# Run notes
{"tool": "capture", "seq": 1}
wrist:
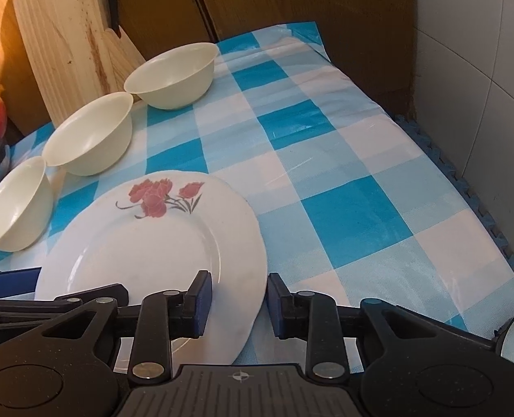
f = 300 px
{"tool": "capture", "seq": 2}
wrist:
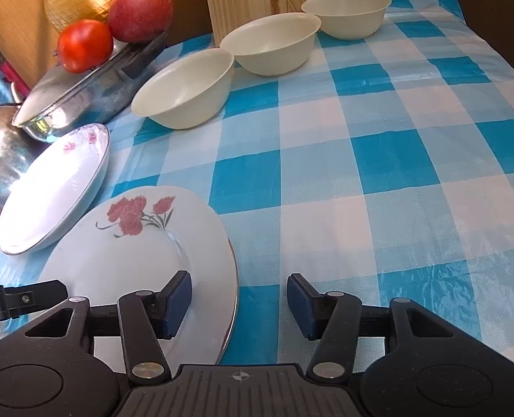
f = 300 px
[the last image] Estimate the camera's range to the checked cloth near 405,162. The checked cloth near 405,162 sits about 19.7 centimetres away.
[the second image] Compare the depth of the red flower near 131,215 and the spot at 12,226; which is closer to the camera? The red flower near 131,215 is nearer the lens.
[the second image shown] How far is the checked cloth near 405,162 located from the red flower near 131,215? roughly 19.4 centimetres
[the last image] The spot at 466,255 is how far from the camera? Its depth is about 14.6 centimetres.
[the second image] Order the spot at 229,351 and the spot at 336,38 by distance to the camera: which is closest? Pretty sure it's the spot at 229,351.
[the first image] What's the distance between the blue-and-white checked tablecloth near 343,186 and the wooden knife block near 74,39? Best guess: 34.6 centimetres.
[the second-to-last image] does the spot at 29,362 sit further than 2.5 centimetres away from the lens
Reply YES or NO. YES
